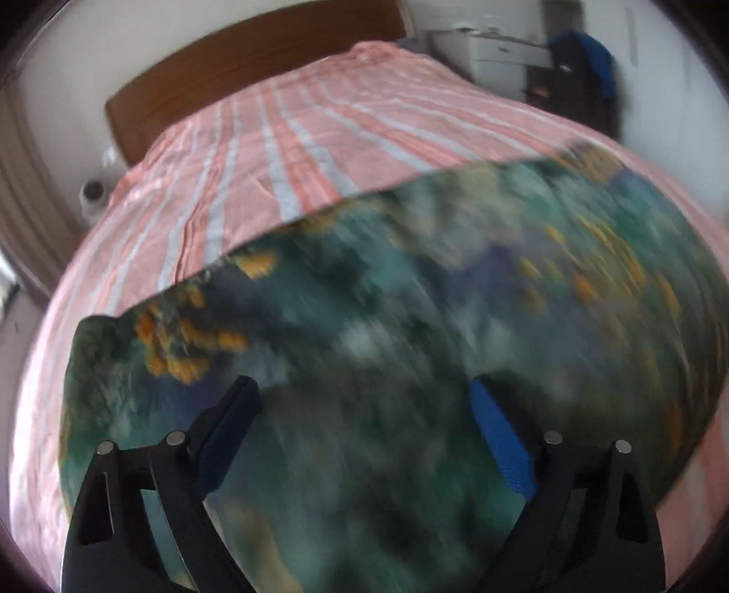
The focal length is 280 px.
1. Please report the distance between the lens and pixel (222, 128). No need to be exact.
Estimated at 801 mm.
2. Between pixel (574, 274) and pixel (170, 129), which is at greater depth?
The more distant is pixel (170, 129).
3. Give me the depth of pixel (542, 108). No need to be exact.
It's roughly 1088 mm from the lens.
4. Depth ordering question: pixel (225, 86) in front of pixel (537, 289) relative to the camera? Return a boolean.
False
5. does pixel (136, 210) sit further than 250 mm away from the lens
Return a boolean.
True
